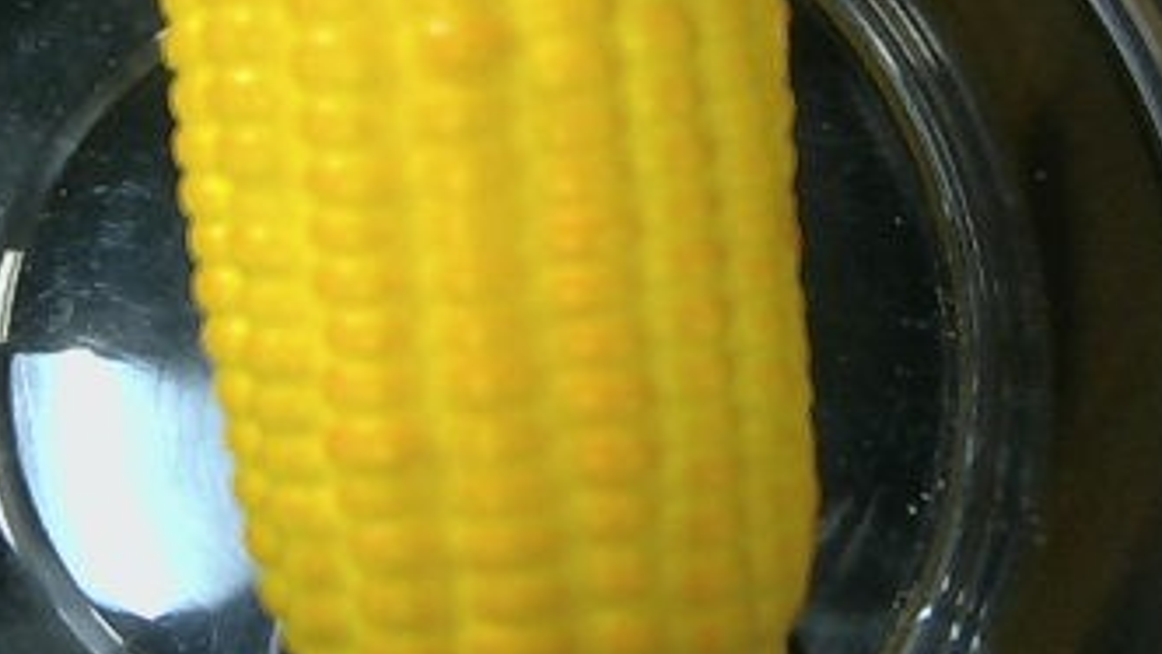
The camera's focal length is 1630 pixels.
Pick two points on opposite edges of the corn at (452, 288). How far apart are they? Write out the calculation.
Actual size ≈ 5.3 cm
Endpoints: (199, 305), (796, 267)
Size in pixels = sqrt((796 - 199)^2 + (305 - 267)^2) = 598 px
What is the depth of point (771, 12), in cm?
14.1
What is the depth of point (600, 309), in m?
0.129
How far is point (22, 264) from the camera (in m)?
0.274
